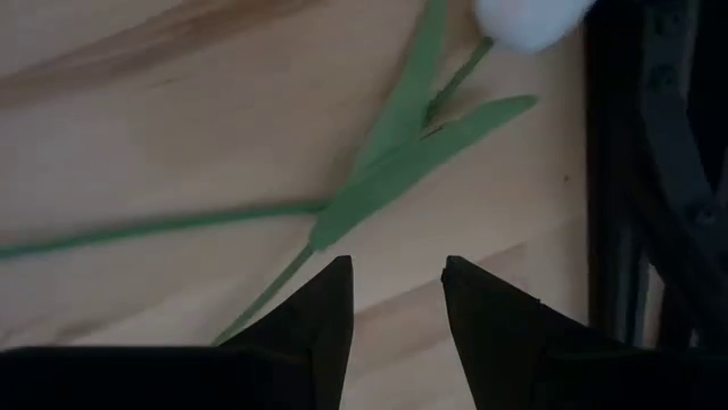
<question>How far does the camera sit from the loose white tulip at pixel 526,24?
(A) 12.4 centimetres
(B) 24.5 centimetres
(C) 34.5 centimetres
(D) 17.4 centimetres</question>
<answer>A</answer>
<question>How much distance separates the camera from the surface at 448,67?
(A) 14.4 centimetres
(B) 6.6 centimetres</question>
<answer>A</answer>
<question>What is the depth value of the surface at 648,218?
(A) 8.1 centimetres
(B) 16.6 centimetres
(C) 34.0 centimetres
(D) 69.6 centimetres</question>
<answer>B</answer>
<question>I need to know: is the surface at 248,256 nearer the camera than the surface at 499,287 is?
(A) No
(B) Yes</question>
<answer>A</answer>
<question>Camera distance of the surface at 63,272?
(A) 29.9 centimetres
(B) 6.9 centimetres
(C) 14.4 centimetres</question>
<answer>C</answer>
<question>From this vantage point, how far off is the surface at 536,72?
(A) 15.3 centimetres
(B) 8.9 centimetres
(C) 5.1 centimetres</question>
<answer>A</answer>
